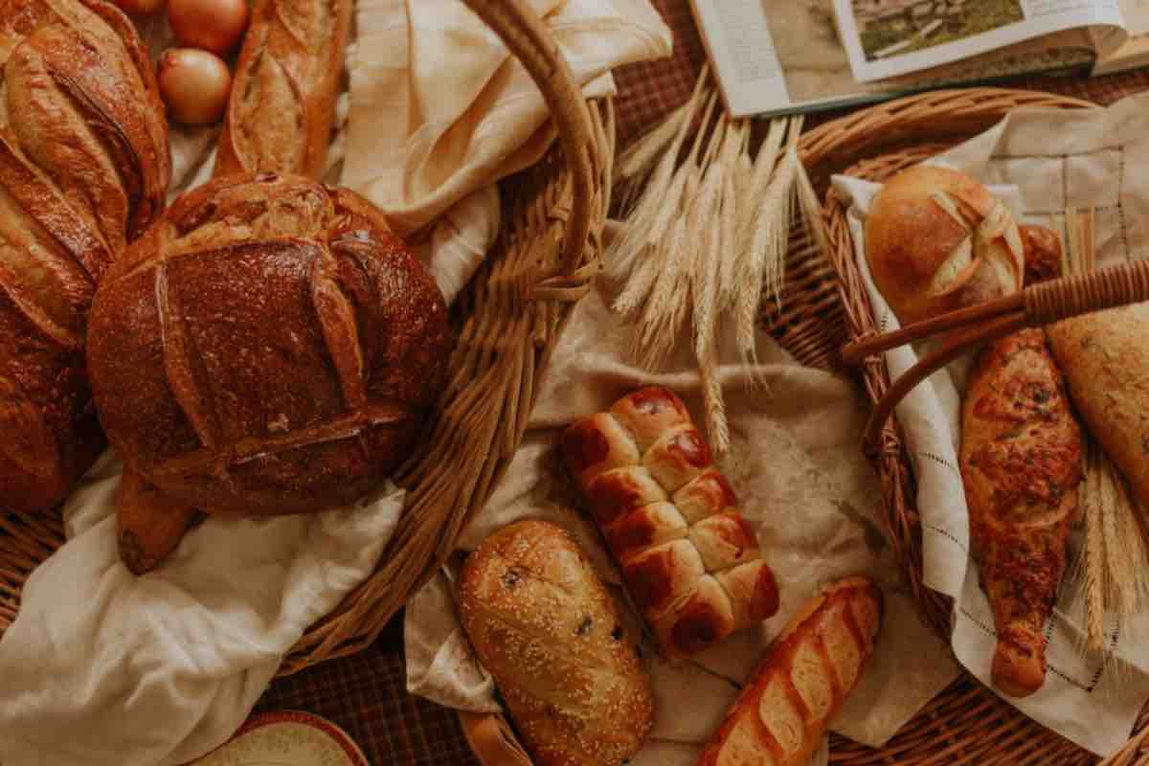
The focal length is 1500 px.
Q: Range to the elongated savory bread at (1019, 494)? No need to be exact.
A: I'd estimate 1.08 m.
Q: how far away is the onion at (194, 85) from the spot at (355, 419)
No need to be exact.
A: About 0.33 m.
Q: Need depth of the small round bread bun from the camera. No need to be exact.
A: Roughly 1.08 m.
Q: Please report the distance between the lens and the onion at (194, 85). No need to be exact.
A: Close to 1.16 m.
Q: Depth to the spot at (1001, 407), please. No need to be exact.
A: I'd say 1.10 m.
Q: Report the depth value at the spot at (355, 419). No need to be exact.
A: That's 1.01 m.
Q: Please report the distance between the lens and the spot at (98, 231). No need to be exact.
A: The camera is 1.08 m from the spot at (98, 231).
